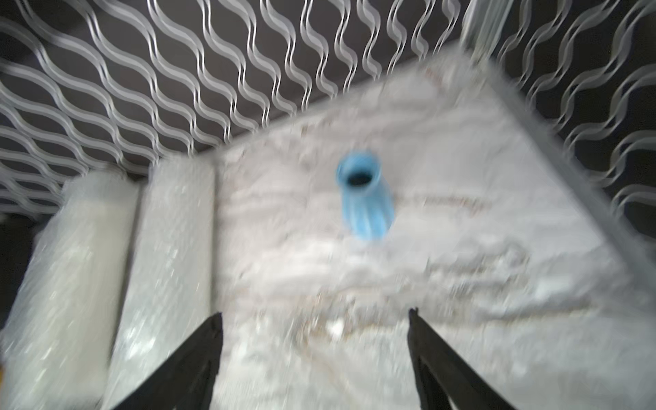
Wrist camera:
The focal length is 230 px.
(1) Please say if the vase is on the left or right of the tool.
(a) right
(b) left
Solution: a
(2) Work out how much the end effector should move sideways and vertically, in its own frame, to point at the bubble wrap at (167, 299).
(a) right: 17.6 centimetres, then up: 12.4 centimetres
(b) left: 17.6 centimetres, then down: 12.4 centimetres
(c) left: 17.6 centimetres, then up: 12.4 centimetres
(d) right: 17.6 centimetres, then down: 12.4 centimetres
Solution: b
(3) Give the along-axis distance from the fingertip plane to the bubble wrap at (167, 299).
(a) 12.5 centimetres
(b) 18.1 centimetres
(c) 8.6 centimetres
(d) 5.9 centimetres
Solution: a
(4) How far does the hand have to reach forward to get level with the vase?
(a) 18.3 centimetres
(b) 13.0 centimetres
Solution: b
